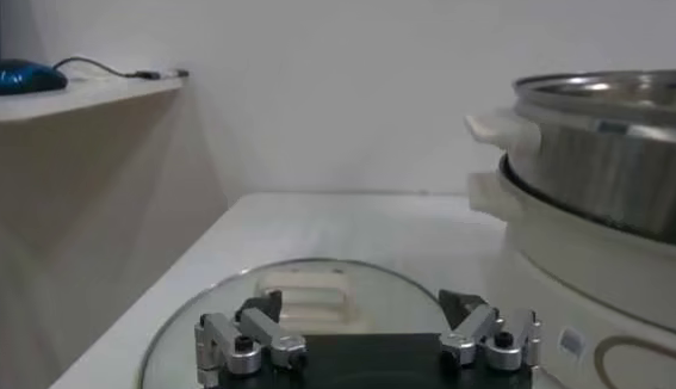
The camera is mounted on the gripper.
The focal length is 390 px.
camera to point (432, 308) distance pls
Reply in plain English.
Close to 38.9 centimeters.
How far back from the lens is point (22, 289)? Reply in plain English.
Roughly 88.0 centimeters from the viewpoint.
For the white handle at pixel (303, 298) and point (91, 57), whose distance to the camera is larger? Reply in plain English.
Point (91, 57).
Depth order question: does point (615, 193) come after point (214, 154) going away from the camera? (yes/no)
no
Distance of point (22, 289) relative to the white handle at pixel (303, 298)? Reply in plain English.
Roughly 87.8 centimeters in a straight line.
Distance from point (429, 156) to point (144, 127)? Reply in plain English.
Somewhere around 51.3 centimeters.
